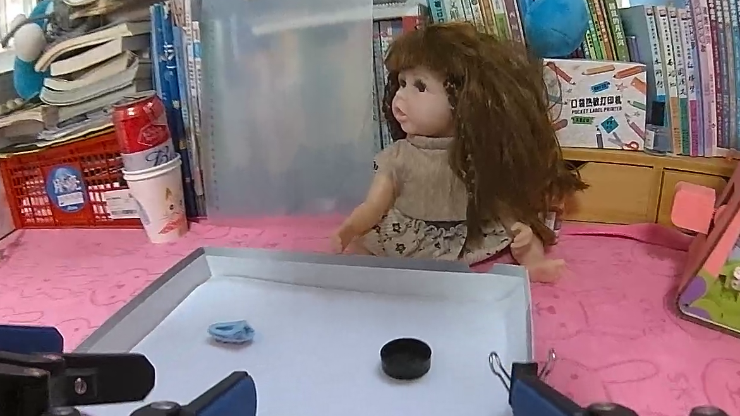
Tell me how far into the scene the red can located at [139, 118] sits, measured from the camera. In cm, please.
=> That's 46.3 cm.
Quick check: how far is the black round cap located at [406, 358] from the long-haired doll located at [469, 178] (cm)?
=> Around 18.4 cm.
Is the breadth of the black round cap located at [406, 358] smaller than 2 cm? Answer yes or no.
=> no
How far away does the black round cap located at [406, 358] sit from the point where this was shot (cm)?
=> Its depth is about 30.5 cm.
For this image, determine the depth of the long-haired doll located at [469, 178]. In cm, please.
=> Somewhere near 41.0 cm.
